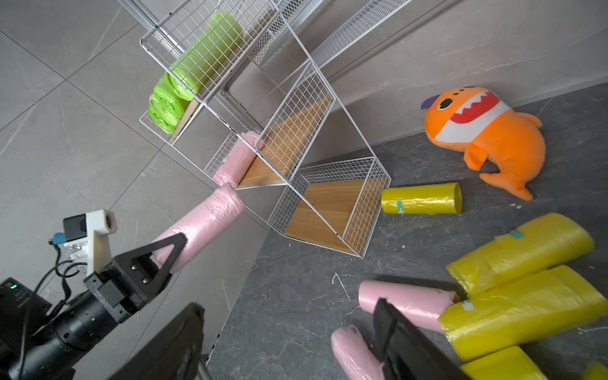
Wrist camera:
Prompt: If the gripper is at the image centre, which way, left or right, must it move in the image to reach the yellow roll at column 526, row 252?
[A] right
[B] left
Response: A

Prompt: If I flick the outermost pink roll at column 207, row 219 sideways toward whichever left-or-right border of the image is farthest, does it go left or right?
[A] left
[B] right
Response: B

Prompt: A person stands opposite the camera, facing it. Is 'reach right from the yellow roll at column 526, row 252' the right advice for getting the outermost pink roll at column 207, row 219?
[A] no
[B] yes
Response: B

